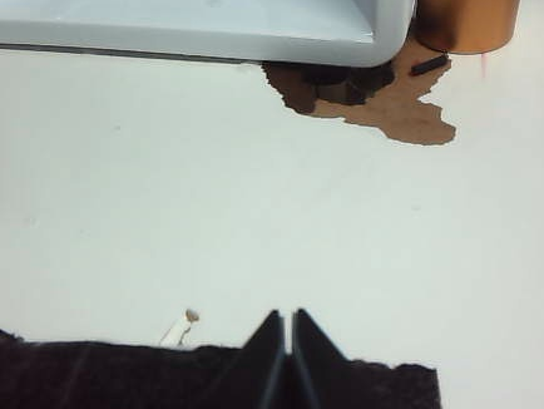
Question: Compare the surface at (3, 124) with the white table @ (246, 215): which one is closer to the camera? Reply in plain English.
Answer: Between the surface at (3, 124) and the white table @ (246, 215), the lens is nearest to the white table @ (246, 215).

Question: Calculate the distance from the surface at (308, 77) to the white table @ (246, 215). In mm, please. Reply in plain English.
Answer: Straight-line distance, the surface at (308, 77) to the white table @ (246, 215): 87 millimetres.

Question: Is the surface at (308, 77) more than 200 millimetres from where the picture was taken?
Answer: yes

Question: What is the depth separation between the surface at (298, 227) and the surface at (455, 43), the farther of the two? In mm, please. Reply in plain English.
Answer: Depth-wise, the surface at (455, 43) exceeds the surface at (298, 227) by 65 millimetres.

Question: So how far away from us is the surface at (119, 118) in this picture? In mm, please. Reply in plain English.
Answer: Looking through the camera, the surface at (119, 118) is about 248 millimetres away.

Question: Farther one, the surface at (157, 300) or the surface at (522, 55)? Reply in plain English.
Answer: Measured from the camera, the farther of the surface at (157, 300) and the surface at (522, 55) is the surface at (522, 55).

